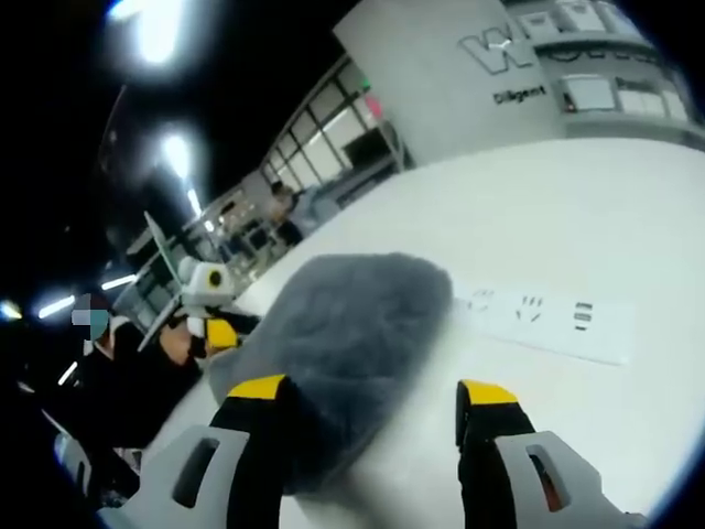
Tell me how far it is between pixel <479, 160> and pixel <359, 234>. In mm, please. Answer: 430
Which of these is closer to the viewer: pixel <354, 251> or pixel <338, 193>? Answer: pixel <354, 251>
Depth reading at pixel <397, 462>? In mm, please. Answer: 116
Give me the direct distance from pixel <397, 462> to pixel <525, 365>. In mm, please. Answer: 109
